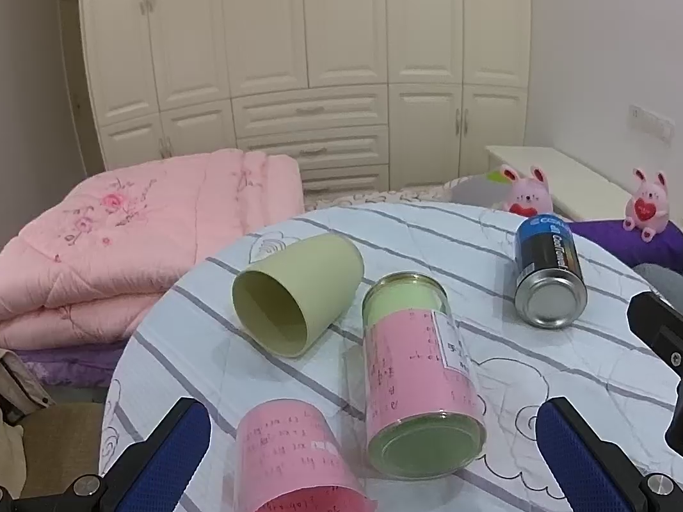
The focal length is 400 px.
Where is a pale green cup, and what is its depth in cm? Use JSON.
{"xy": [295, 292], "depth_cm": 27.5}
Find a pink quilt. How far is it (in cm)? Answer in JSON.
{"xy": [82, 274], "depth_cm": 72.0}
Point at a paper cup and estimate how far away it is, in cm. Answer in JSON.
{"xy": [277, 436], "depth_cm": 18.5}
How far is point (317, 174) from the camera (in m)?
2.02
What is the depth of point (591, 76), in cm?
133.4
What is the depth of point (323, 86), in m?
1.77
